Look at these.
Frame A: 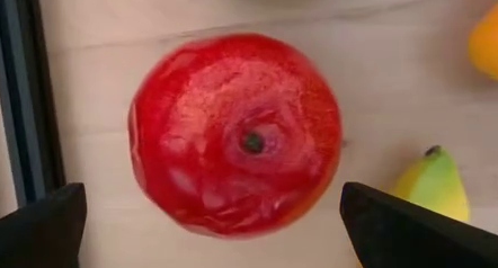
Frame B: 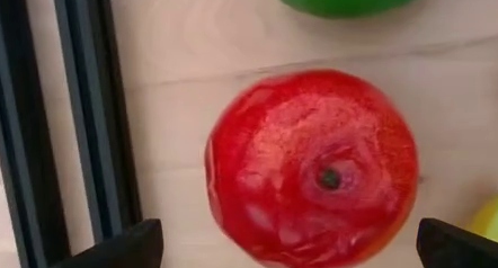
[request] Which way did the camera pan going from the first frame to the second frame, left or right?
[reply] left
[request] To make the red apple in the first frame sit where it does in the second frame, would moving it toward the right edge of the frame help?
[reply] yes
